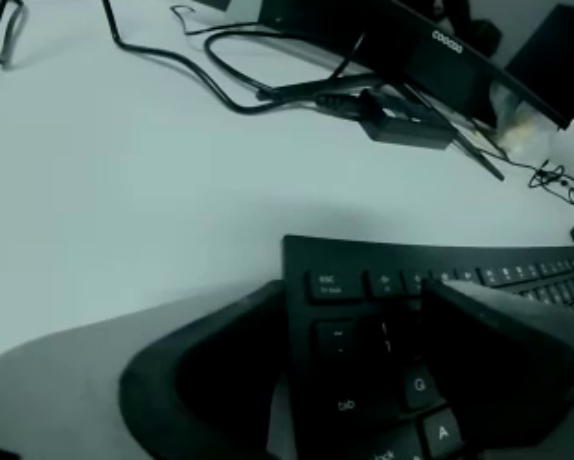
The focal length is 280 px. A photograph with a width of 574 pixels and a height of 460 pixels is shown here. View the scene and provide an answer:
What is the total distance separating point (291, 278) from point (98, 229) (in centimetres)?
8.3

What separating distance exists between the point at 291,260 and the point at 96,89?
0.167 m

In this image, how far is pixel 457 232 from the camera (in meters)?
0.199

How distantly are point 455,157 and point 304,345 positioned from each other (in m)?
0.303

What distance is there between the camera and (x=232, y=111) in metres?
0.192

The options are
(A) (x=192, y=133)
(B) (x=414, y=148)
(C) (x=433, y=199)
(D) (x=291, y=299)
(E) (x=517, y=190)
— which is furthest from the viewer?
(E) (x=517, y=190)

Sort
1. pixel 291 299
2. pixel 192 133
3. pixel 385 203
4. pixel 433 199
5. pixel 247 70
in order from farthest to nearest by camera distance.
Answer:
1. pixel 247 70
2. pixel 433 199
3. pixel 385 203
4. pixel 192 133
5. pixel 291 299

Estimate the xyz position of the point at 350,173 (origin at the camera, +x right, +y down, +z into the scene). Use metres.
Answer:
(0.046, -0.040, 0.197)

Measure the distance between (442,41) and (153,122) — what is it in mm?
279

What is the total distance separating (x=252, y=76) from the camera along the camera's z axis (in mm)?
232

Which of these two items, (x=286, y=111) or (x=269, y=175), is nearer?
(x=269, y=175)

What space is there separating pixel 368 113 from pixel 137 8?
0.937 ft

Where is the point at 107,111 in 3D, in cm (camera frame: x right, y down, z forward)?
(-11.2, -6.4, 15.0)

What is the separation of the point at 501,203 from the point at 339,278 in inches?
10.98

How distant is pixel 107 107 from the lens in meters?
0.152

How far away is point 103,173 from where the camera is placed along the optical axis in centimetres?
12.9

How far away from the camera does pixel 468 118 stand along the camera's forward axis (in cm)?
39.7

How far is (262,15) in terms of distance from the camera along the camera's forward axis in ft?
0.913

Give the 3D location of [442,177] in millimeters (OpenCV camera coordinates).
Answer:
(154, -47, 245)

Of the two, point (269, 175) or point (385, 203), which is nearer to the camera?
point (269, 175)

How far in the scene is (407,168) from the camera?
23.2cm

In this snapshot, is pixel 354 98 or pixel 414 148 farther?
pixel 414 148

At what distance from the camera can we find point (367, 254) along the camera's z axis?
0.108 meters
